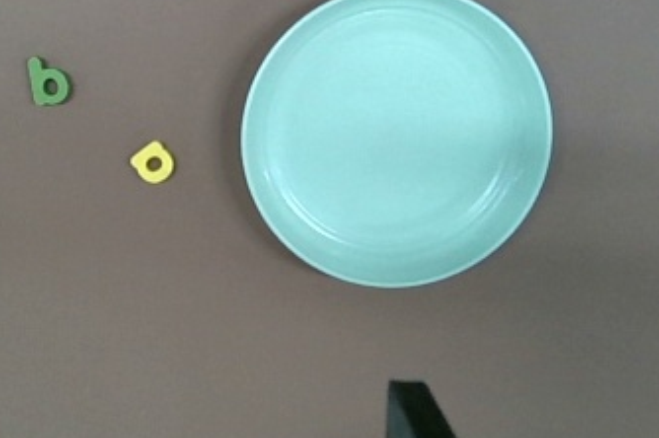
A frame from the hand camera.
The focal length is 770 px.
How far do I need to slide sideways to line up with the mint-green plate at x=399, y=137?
right: 13.3 cm
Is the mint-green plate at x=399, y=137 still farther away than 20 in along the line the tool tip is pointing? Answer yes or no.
no
